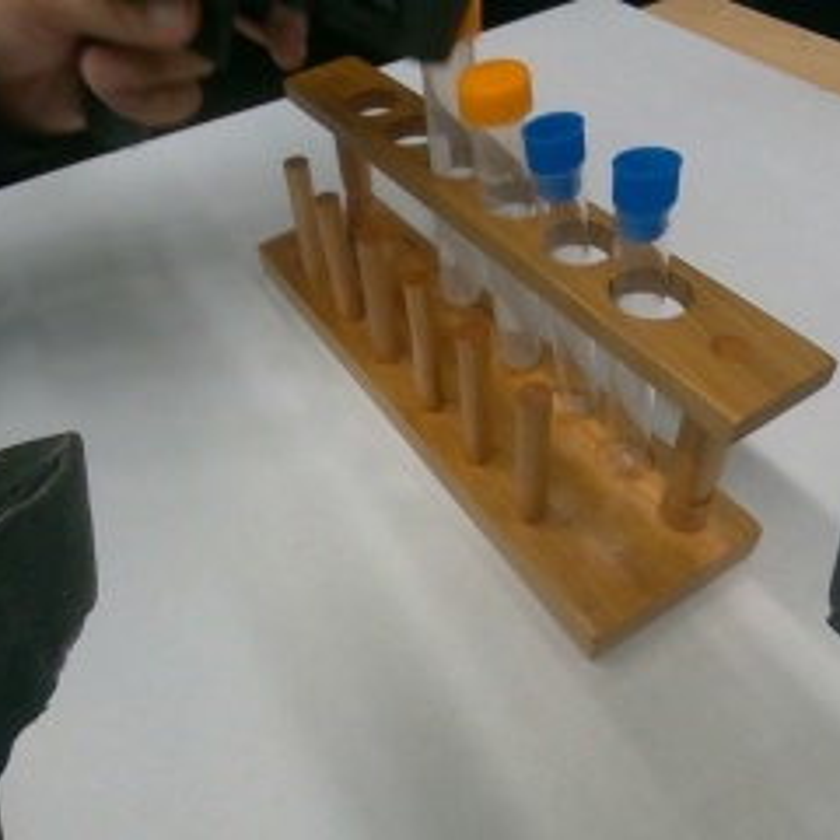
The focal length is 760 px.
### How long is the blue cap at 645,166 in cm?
2.2

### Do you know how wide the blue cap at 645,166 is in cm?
1.5

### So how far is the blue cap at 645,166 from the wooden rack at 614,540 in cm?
11.2

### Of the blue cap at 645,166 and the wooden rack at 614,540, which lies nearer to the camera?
blue cap

